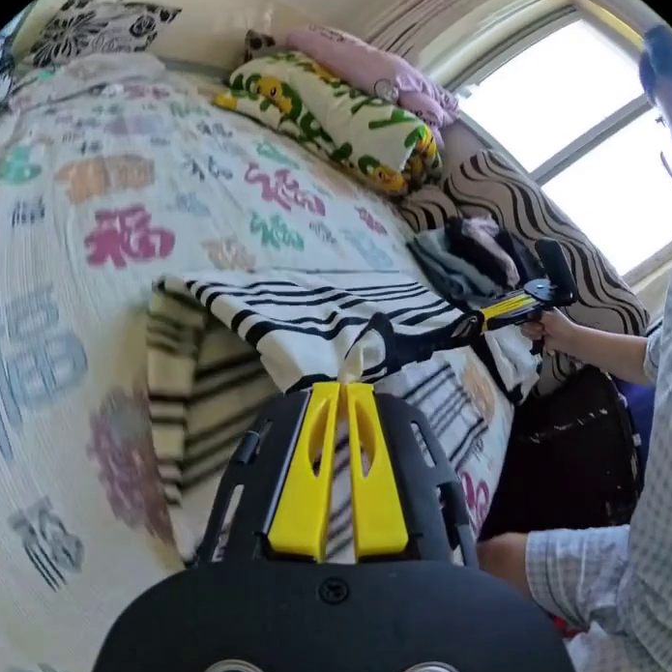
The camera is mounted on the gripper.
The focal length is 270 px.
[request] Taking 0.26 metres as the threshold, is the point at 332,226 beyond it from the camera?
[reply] yes
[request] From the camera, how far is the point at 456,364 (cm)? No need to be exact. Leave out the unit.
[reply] 63
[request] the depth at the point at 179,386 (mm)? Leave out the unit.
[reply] 237
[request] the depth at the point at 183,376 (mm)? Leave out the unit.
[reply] 243
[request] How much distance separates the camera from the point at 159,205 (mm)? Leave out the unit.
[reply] 358
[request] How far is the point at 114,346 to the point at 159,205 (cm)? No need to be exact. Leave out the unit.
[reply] 26
